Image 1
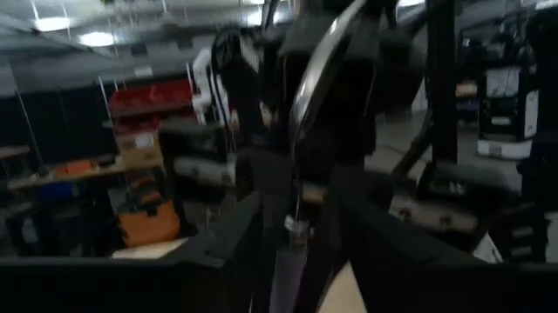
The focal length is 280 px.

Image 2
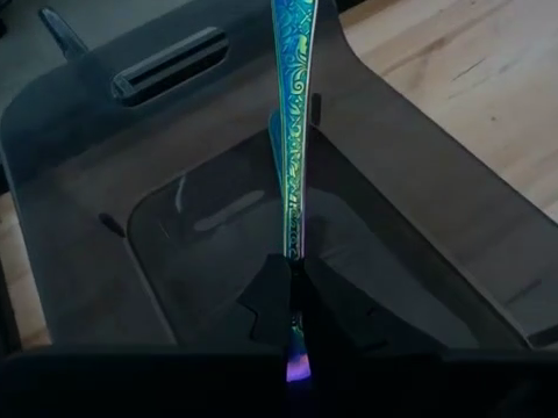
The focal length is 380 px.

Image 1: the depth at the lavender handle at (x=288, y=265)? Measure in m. Roughly 0.11 meters
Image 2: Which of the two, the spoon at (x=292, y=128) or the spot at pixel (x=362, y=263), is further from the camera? The spot at pixel (x=362, y=263)
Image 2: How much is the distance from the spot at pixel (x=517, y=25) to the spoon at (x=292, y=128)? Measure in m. Roughly 0.22 meters
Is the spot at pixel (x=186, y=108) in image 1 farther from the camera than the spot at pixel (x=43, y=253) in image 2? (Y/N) Y
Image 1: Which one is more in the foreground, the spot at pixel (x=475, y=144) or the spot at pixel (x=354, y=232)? The spot at pixel (x=354, y=232)
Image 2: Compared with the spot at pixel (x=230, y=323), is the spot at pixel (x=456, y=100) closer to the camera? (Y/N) N
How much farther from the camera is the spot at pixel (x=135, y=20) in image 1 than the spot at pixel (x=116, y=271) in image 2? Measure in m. 4.00 meters
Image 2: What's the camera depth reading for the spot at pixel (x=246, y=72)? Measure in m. Roughly 0.25 meters
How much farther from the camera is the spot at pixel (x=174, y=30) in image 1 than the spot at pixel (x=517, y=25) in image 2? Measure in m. 4.02 meters
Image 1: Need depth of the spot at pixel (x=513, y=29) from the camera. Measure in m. Roughly 3.21 meters
